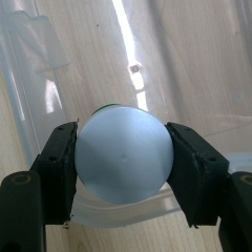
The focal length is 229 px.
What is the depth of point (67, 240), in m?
0.204
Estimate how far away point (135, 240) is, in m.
0.204
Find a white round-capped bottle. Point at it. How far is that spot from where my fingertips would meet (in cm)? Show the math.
Where the fingertips would meet: at (119, 139), depth ≈ 11.2 cm
White round-capped bottle: at (121, 160), depth ≈ 8.7 cm
Forward = object depth - fingertip depth = 8.7 - 11.2 = -2.5 cm
Right of the fingertips ≈ -0.1 cm
Down from the fingertips ≈ 0.7 cm
Distance = √(forward² + right² + down²) = √((-2.5)² + (-0.1)² + 0.7²) = 2.6 cm
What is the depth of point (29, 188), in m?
0.065
